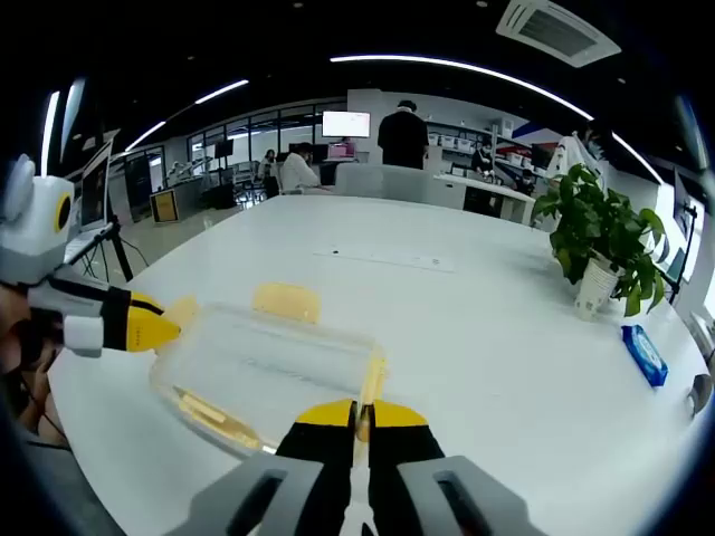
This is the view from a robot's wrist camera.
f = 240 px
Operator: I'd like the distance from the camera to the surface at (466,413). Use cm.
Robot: 19.6 cm
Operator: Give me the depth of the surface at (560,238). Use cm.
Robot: 37.3 cm
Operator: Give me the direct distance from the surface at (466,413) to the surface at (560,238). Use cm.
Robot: 44.6 cm
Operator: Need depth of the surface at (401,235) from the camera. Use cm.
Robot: 57.2 cm
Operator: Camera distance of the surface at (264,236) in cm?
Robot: 55.7 cm
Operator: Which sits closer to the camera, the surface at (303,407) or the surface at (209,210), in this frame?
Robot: the surface at (303,407)
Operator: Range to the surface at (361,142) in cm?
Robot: 363.0 cm
